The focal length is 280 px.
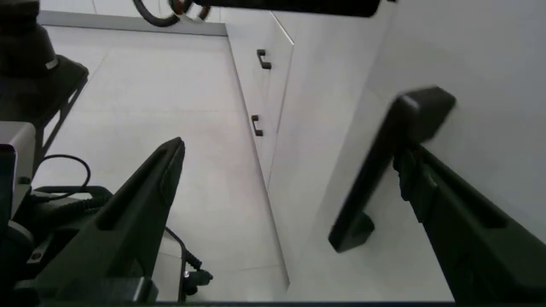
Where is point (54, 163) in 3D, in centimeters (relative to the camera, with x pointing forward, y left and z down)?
(97.7, 75.8, 3.2)

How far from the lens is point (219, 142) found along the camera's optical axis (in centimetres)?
113.0

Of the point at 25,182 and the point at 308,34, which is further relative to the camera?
the point at 308,34

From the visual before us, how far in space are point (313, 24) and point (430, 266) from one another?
1.285 ft

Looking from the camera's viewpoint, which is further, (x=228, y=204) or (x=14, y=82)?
(x=228, y=204)

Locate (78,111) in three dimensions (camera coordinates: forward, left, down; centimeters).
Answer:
(121.7, 84.1, -18.8)

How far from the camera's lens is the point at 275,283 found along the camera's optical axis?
0.71 m

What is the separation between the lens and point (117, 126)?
3.815 ft

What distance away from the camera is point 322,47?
42.1 centimetres

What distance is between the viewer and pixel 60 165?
969 mm

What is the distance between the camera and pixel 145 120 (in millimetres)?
1204

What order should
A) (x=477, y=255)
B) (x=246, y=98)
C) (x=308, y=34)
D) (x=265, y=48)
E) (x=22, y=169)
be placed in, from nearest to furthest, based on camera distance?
(x=477, y=255), (x=22, y=169), (x=308, y=34), (x=265, y=48), (x=246, y=98)

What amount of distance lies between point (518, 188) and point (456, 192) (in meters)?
0.10

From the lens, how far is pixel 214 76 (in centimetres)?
151.5

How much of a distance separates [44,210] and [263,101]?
578mm

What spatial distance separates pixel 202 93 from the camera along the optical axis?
4.545ft

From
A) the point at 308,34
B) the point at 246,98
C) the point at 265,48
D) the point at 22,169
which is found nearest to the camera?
the point at 22,169

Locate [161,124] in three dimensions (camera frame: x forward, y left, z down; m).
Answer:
(1.189, 0.462, -0.125)

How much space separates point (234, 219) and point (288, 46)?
531mm

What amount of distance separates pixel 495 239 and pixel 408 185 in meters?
0.04

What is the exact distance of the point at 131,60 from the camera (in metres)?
1.58

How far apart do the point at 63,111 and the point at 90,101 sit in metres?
0.97
